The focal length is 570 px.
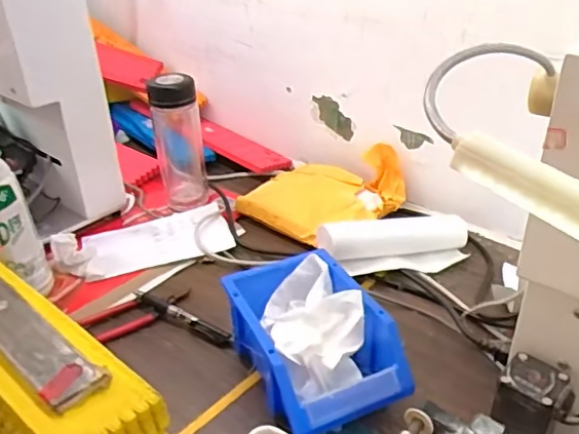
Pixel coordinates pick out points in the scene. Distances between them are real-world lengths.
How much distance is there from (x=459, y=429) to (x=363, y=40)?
59.8cm

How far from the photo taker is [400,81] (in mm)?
792

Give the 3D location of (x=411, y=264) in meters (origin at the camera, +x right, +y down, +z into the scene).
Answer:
(0.153, 0.059, 0.710)

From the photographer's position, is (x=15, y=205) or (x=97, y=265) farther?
(x=97, y=265)

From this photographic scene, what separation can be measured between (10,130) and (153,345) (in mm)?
423

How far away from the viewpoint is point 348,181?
84.3 centimetres

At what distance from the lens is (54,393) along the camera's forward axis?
1.394 ft

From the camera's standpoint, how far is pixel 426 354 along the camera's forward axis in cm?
59.6

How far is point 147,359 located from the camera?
23.44 inches

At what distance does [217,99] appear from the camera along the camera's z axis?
105.4 cm

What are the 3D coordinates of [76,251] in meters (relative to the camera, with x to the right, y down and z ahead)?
(-0.267, 0.044, 0.727)

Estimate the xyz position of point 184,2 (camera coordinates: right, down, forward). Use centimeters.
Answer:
(-18.4, -37.6, 101.3)

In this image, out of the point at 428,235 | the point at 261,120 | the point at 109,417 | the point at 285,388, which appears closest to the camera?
the point at 109,417

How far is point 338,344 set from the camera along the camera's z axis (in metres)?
0.55

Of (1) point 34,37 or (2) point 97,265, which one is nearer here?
(1) point 34,37

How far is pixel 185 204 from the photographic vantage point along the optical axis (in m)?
0.87

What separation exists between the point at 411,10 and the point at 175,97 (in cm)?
33.4

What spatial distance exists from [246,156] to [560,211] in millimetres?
776

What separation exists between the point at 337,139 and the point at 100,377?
562 mm

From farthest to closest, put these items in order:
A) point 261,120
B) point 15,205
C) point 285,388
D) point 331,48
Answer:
point 261,120 > point 331,48 > point 15,205 > point 285,388

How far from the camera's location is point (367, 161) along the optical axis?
2.789 feet

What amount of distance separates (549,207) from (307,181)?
0.63m

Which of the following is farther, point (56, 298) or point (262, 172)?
point (262, 172)
